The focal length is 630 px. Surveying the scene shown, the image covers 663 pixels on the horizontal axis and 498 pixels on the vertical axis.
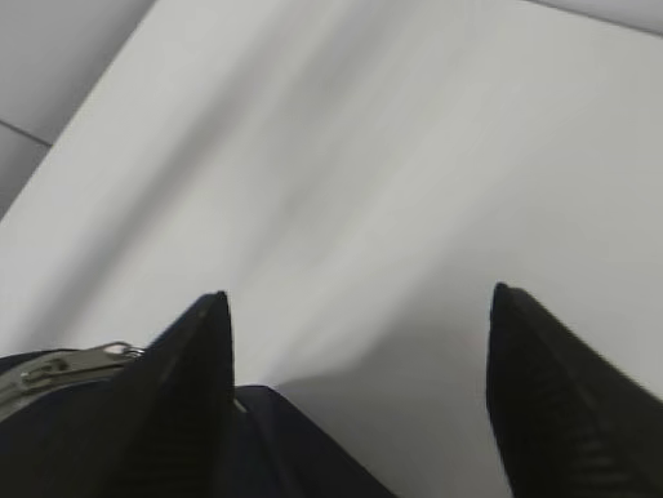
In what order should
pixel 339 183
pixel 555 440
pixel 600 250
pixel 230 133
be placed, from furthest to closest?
pixel 230 133
pixel 339 183
pixel 600 250
pixel 555 440

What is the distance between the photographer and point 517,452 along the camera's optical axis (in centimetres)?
10.5

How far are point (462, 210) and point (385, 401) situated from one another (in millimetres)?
100

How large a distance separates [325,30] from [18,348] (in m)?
0.414

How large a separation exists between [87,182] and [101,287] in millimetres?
147

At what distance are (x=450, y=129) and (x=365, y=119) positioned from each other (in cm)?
6.9

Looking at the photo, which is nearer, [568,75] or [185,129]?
[568,75]

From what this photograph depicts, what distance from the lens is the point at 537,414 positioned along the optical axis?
0.094 m

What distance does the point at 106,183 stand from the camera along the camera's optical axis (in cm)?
61.2

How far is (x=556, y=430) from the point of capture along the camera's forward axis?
8.7 centimetres

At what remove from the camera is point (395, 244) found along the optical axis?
0.338 metres

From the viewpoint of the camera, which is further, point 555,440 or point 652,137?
point 652,137

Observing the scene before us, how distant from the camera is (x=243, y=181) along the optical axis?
0.457m

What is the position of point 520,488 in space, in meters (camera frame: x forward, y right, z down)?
(0.105, 0.031, 0.039)

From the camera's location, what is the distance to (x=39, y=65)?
77.1 cm

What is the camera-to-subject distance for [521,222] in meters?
0.290

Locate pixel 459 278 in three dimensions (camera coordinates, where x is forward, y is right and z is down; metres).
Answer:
(0.301, 0.061, 0.014)

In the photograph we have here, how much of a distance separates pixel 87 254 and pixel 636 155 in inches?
18.87

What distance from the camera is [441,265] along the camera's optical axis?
1.022 ft

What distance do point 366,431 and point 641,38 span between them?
225mm

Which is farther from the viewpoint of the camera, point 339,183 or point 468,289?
point 339,183

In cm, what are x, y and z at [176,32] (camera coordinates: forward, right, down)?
(62.4, -15.4, -21.4)

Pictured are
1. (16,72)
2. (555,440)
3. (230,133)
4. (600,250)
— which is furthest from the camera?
(16,72)
